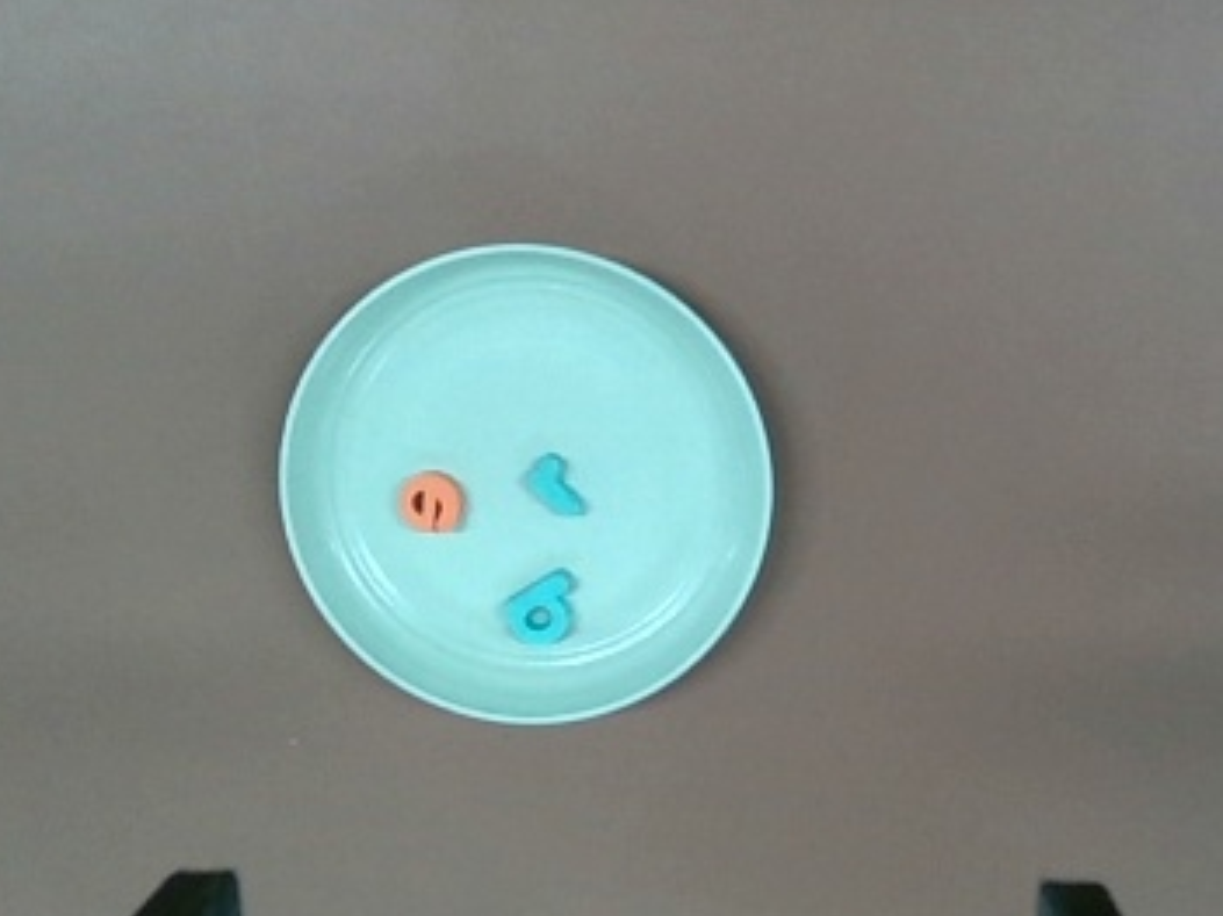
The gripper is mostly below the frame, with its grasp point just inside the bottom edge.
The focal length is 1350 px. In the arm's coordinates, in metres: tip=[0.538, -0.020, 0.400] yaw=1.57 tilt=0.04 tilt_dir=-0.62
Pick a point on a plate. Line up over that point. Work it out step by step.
Plate: at (527, 447)
Where the gripper would land: (727, 424)
Error right in the picture ≈ -0.083 m
Error up in the picture ≈ -0.011 m
Picture right, in the arm's axes = (cos(yaw), sin(yaw)) = (cos(1.57), sin(1.57)) = (0.001, 1.000)
Picture up, in the arm's axes = (-sin(yaw), cos(yaw)) = (-1.000, 0.001)
Move = error right × picture right + error up × picture up = -0.083 × (0.001, 1.000) + (-0.011) × (-1.000, 0.001) = (0.011, -0.083) m
Target = tip + move = (0.538, -0.020) + (0.011, -0.083) = (0.549, -0.103) m
Distance to move = √(0.011² + (-0.083)²) = 0.084 m
Already lined up (within 0.02 m)? 0.084 ≥ 0.02, so no
